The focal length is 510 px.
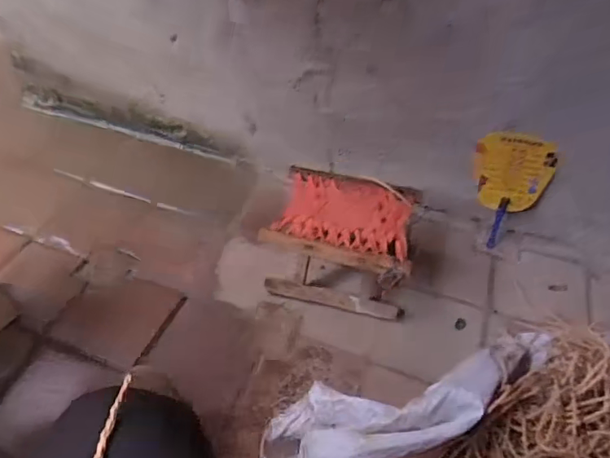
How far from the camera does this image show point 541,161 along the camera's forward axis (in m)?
1.069

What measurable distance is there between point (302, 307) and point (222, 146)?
502 mm

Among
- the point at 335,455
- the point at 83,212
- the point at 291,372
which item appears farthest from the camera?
the point at 83,212

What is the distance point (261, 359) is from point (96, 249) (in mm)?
494

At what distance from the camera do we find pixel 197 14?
1.105 metres

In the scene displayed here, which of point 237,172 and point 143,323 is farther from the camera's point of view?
point 237,172

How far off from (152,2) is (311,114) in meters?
0.434

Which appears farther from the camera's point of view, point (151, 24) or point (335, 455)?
point (151, 24)

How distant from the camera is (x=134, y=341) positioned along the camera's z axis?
101.2 centimetres

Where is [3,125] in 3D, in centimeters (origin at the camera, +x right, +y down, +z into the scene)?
(-85.0, -29.1, 142.7)

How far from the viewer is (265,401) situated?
931mm

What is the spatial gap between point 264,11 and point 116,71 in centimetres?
44.4

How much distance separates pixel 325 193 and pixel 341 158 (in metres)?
0.201

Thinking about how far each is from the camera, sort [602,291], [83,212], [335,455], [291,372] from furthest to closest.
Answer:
1. [83,212]
2. [602,291]
3. [291,372]
4. [335,455]

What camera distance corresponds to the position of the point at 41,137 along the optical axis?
1.450 meters

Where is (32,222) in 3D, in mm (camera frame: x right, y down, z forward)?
(-663, -15, 1233)

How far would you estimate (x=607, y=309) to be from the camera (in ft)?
3.622

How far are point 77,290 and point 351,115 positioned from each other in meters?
0.714

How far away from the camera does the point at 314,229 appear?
977mm

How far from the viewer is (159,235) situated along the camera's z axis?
48.86 inches

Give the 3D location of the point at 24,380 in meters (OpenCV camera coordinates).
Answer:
(-0.523, 0.281, 0.941)

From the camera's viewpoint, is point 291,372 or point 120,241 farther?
point 120,241

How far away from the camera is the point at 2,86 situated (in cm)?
147.4
